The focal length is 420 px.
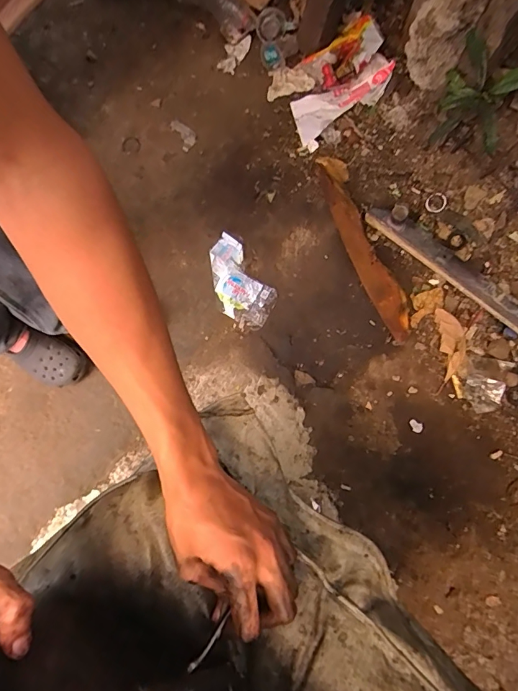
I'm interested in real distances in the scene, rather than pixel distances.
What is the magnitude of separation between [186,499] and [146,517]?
0.06 m

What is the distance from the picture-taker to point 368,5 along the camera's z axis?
0.97 metres

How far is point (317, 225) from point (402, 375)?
37.8 centimetres

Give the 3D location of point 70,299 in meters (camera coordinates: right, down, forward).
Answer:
(-0.122, -0.029, 0.271)

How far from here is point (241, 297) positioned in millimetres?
932

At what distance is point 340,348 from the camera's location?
0.91 meters

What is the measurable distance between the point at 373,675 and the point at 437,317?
0.71 metres

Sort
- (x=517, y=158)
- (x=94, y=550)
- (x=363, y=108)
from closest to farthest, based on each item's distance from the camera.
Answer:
1. (x=94, y=550)
2. (x=517, y=158)
3. (x=363, y=108)

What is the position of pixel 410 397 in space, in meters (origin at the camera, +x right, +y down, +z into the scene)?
(0.321, 0.110, 0.890)

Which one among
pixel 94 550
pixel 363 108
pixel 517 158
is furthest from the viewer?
pixel 363 108

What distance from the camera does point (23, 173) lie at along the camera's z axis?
0.23 metres

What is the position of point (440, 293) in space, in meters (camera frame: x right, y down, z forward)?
(0.384, -0.110, 0.891)

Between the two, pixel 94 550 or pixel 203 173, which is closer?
pixel 94 550

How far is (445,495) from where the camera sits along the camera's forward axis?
2.784 ft

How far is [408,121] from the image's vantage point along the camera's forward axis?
0.92 meters

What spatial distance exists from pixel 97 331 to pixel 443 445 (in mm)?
798

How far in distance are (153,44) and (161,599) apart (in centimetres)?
123.1

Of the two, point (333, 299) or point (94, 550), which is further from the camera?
point (333, 299)

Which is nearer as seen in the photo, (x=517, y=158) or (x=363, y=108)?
(x=517, y=158)

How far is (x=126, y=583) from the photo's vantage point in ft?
1.11

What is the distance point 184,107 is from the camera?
1044 millimetres

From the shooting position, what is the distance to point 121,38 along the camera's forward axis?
1.07 metres

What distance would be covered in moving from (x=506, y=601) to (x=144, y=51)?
4.885 ft
